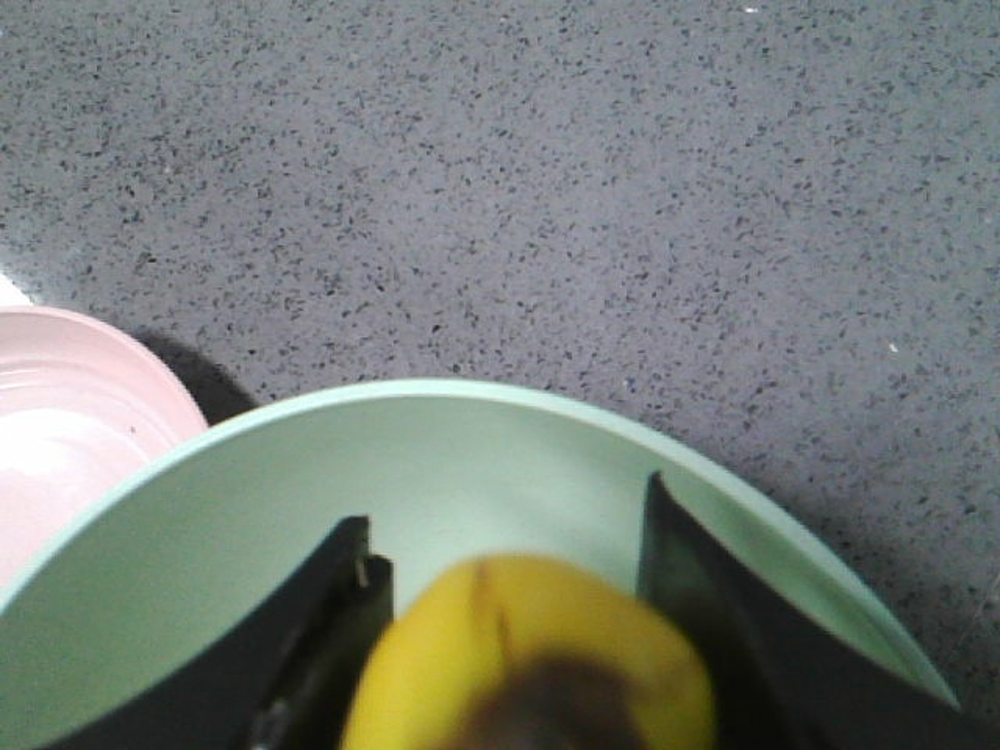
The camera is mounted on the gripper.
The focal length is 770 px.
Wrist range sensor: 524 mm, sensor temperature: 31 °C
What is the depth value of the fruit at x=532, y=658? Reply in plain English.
Depth: 7.7 centimetres.
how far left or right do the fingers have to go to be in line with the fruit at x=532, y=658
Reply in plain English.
Approximately 0.1 centimetres to the right.
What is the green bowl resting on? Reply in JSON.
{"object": "green bowl", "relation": "on", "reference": "grey speckled surface"}
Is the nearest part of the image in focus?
No, it's blurry
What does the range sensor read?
The wrist range sensor reads 524 mm.
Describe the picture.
A gripper with dark fingers is around a blurry yellow object over a mint green bowl, with a pink round container beside it on a grey speckled surface.
